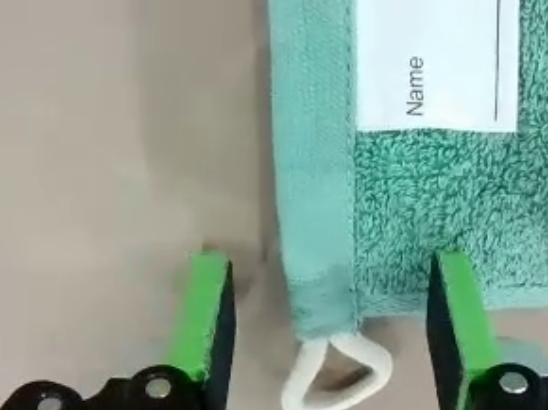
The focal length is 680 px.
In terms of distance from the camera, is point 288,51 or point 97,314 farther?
point 97,314

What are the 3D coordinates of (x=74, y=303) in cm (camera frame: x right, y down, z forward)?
(-5.1, 2.6, 16.9)

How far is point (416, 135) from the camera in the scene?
143mm

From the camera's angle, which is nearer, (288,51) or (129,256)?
(288,51)

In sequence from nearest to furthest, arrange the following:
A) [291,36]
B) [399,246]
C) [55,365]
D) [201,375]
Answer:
[201,375] < [291,36] < [399,246] < [55,365]

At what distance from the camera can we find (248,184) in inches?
5.94

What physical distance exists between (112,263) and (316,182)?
0.054m

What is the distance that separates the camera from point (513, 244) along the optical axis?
0.156 m

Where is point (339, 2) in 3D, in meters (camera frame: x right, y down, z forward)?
(0.013, -0.039, 0.129)

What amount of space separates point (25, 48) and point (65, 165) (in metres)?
0.028

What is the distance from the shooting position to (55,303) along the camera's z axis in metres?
0.169

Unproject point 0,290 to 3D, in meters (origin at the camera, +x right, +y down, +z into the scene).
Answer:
(-0.071, 0.023, 0.168)

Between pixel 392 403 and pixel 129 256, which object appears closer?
pixel 129 256

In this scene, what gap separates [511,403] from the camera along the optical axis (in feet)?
0.321

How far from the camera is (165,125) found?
0.144 m

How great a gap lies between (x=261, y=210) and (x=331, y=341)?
1.58 inches

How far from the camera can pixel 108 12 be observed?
0.132 meters

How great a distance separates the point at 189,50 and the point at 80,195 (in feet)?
0.144

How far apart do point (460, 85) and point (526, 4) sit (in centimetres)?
2.2

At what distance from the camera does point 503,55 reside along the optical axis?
13.3 cm

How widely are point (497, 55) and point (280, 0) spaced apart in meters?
0.046

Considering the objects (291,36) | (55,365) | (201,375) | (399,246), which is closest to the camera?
(201,375)

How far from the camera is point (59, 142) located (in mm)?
147
